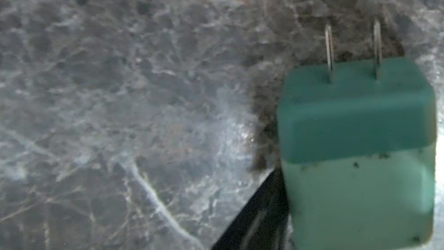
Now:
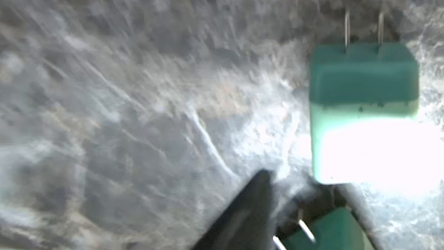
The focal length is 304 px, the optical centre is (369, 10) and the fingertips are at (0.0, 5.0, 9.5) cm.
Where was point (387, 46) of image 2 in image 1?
[390, 66]
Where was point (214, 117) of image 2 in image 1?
[158, 166]
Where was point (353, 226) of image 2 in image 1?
out of view
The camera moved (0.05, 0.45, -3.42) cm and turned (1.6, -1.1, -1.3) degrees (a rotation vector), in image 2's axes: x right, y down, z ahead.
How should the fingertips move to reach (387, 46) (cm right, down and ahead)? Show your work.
In image 1: (390, 66)
Lens distortion: small
Without the rotation = (390, 66) rotated by (-1.6, 1.1, 1.3) degrees = (395, 75)
Shift in y = 75 - 46 = 29 px
Pixels from centre = 75 - 10 = 65 px
Depth = (focal length · move down - pixels from centre · move ahead) / shift = (304 · 0.45 - 65 · (-3.42)) / 29 = (136.8 - (-222.3)) / 29 = 359.1 / 29 = 12.4 cm
Right of the camera = (x - centre x) · depth / focal length = (387 - 369) · 12.4 / 304 = 0.7 cm
Down from the camera = (y - centre y) · depth / focal length = (46 - 10) · 12.4 / 304 = 1.5 cm
From the fingertips = (right, down, depth) - fingertips = (0.7, 1.5, 12.4) - (0.0, 5.0, 9.5) = (0.7, -3.5, 2.9) cm
Is that point where the fingertips would close? no
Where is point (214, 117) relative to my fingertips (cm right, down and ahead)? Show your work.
In image 1: (158, 166)
Lens distortion: small
Without the rotation = (158, 166) rotated by (-1.6, 1.1, 1.3) degrees = (160, 170)
Shift in x = 160 - 214 = -54 px
Pixels from centre = 160 - 369 = -209 px
Depth = (focal length · move right - pixels from centre · move ahead) / shift = (304 · 0.05 - (-209) · (-3.42)) / (-54) = (15.2 - 714.78) / (-54) = -699.58 / (-54) = 13.0 cm
Right of the camera ≈ -6.6 cm
Down from the camera ≈ 4.3 cm
From the fingertips = (right, down, depth) - fingertips = (-6.6, 4.3, 13.0) - (0.0, 5.0, 9.5) = (-6.6, -0.7, 3.5) cm
Is that point where the fingertips would close? no
